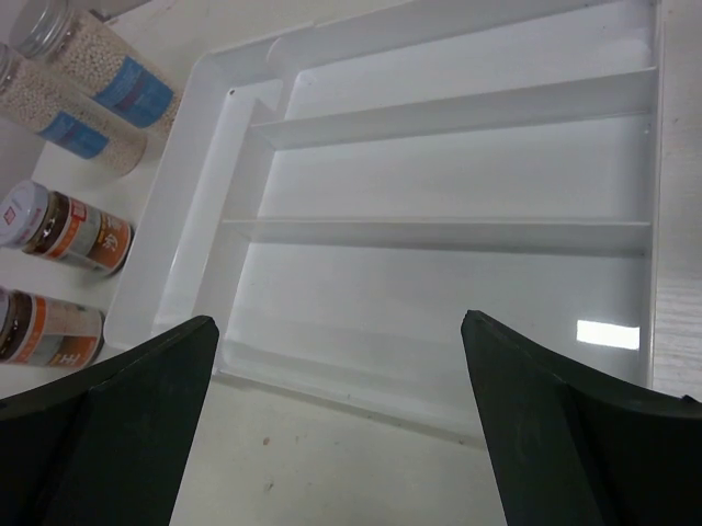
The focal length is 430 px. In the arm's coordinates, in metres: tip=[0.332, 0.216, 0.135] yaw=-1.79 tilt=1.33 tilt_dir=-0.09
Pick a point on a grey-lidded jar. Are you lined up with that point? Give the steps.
Grey-lidded jar: pixel (55, 33)
Where the gripper would land if lowered straight down: (444, 372)
Gap right in the picture ≈ -0.224 m
Gap up in the picture ≈ 0.252 m
Picture right, in the arm's axes = (cos(yaw), sin(yaw)) = (cos(-1.79), sin(-1.79)) = (-0.217, -0.976)
Picture up, in the arm's axes = (-sin(yaw), cos(yaw)) = (0.976, -0.217)
Move = gap right × picture right + gap up × picture up = -0.224 × (-0.217, -0.976) + 0.252 × (0.976, -0.217) = (0.295, 0.164) m
New position = tip + move = (0.332, 0.216) + (0.295, 0.164) = (0.627, 0.380) m
Length of the move = √(0.295² + 0.164²) = 0.338 m
Lined up (within 0.02 m)? 0.338 ≥ 0.02, so no
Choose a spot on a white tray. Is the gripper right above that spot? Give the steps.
White tray: pixel (381, 174)
Where the gripper would land if lowered straight down: (444, 372)
Gap right in the picture ≈ -0.028 m
Gap up in the picture ≈ 0.137 m
Picture right, in the arm's axes = (cos(yaw), sin(yaw)) = (cos(-1.79), sin(-1.79)) = (-0.217, -0.976)
Picture up, in the arm's axes = (-sin(yaw), cos(yaw)) = (0.976, -0.217)
Move = gap right × picture right + gap up × picture up = -0.028 × (-0.217, -0.976) + 0.137 × (0.976, -0.217) = (0.140, -0.002) m
New position = tip + move = (0.332, 0.216) + (0.140, -0.002) = (0.472, 0.214) m
Length of the move = √(0.140² + (-0.002)²) = 0.140 m
Lined up (within 0.02 m)? 0.140 ≥ 0.02, so no
